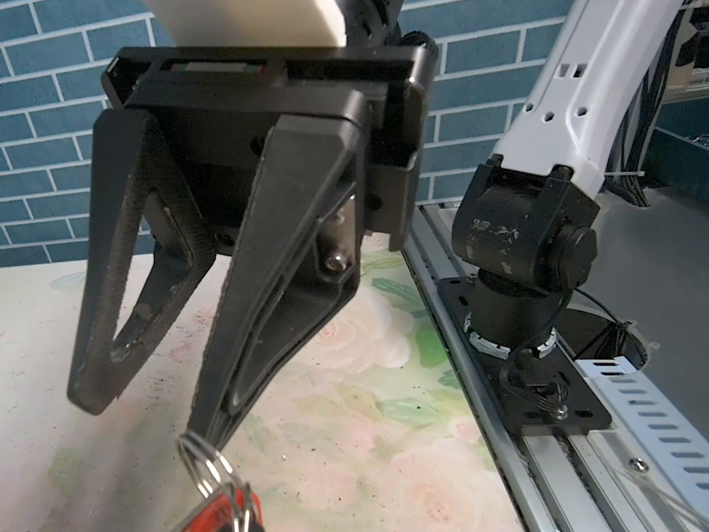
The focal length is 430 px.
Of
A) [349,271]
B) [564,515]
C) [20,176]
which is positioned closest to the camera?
[349,271]

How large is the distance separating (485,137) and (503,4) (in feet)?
0.48

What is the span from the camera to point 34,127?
54.1 centimetres

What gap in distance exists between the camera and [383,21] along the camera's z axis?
0.16 m

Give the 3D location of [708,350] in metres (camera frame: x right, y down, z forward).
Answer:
(0.281, 0.068, 0.448)

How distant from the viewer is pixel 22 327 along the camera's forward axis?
17.22 inches

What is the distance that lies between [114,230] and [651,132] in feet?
2.35

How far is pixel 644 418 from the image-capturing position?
1.241 ft

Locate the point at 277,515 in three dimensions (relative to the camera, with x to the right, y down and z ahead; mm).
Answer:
(-53, 159, 282)

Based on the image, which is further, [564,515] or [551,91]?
[551,91]

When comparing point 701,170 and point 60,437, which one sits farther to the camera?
point 701,170

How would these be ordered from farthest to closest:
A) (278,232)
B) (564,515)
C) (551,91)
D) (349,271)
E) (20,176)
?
(20,176), (551,91), (564,515), (349,271), (278,232)

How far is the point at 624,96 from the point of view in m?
0.36

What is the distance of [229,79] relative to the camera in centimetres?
11.0

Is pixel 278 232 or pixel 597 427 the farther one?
pixel 597 427

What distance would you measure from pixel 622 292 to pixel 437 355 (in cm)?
21.0

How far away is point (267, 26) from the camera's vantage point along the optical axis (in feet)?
0.37

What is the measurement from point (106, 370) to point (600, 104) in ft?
1.16

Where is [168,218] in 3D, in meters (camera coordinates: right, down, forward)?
(-0.057, -0.013, 0.123)

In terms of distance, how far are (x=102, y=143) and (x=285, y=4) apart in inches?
2.30

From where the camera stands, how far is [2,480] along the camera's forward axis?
0.28m

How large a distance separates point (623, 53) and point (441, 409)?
262 millimetres

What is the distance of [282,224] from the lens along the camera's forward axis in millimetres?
103
